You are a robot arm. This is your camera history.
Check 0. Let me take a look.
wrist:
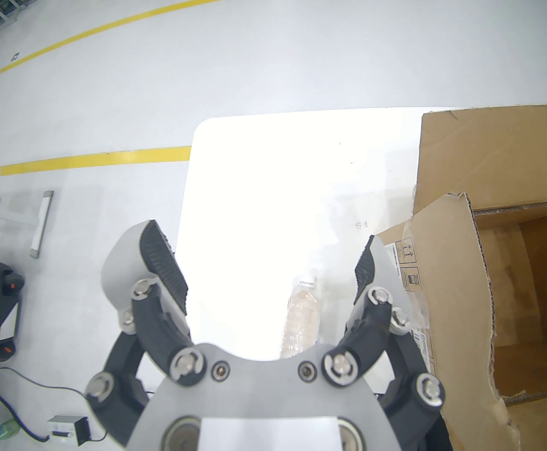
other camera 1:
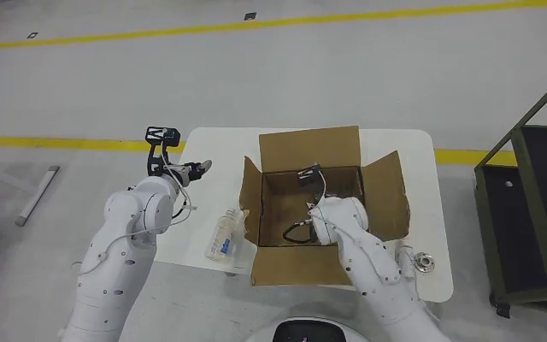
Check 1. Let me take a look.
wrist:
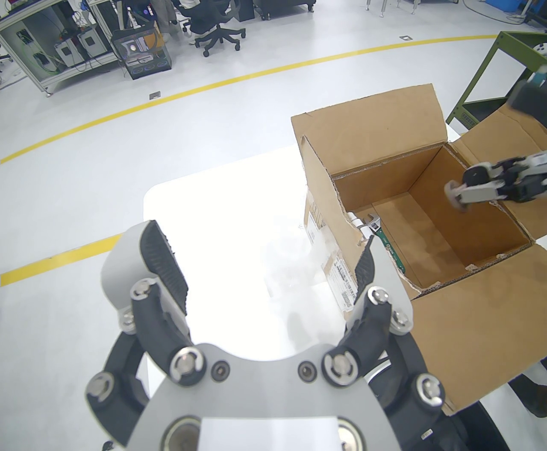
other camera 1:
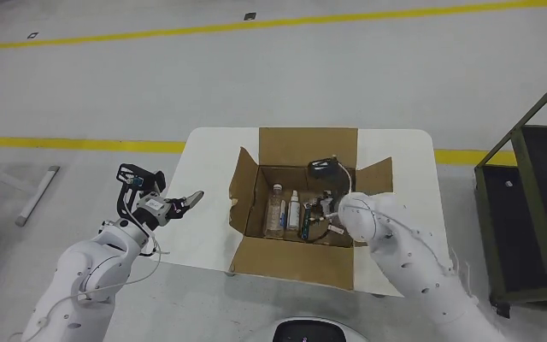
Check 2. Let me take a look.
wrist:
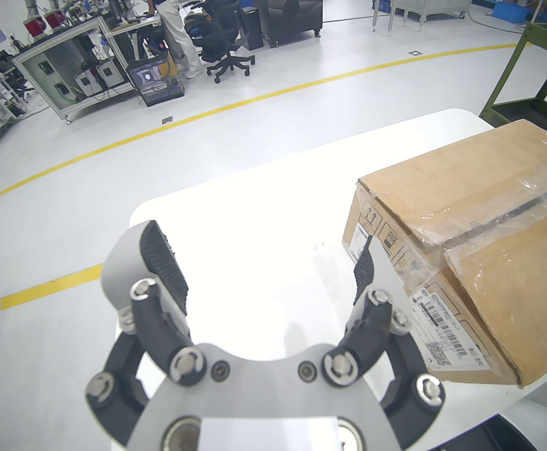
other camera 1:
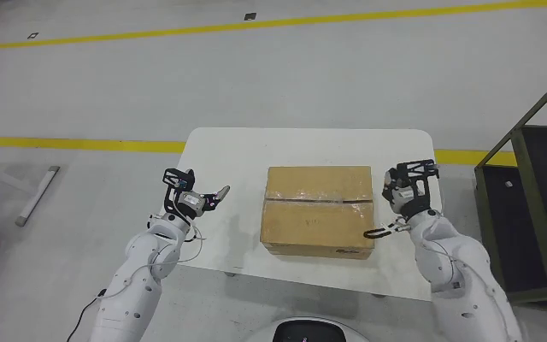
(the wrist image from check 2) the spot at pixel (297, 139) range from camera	1575 millimetres
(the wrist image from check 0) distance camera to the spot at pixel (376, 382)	359 millimetres
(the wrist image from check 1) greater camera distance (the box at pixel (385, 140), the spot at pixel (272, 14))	the spot at pixel (272, 14)
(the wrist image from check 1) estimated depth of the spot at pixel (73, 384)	909 millimetres
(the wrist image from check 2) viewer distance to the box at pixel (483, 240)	194 millimetres
